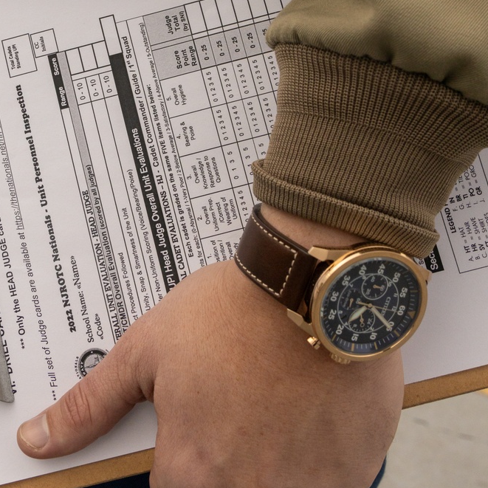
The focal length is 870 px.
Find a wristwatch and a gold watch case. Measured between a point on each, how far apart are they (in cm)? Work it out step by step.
Wristwatch: pixel (337, 290), depth ≈ 32.0 cm
Gold watch case: pixel (335, 275), depth ≈ 31.5 cm
Gap across the image ≈ 0.7 cm
Depth gap = 32.0 − 31.5 = 0.5 cm
Straight-line distance = √(gap across the image² + depth gap²) = √(0.7² + 0.5²) = 0.9 cm
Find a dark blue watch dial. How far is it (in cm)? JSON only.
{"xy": [370, 306], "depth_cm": 32.9}
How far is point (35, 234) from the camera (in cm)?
41.1
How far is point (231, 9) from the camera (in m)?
0.42
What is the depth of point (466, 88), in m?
0.30
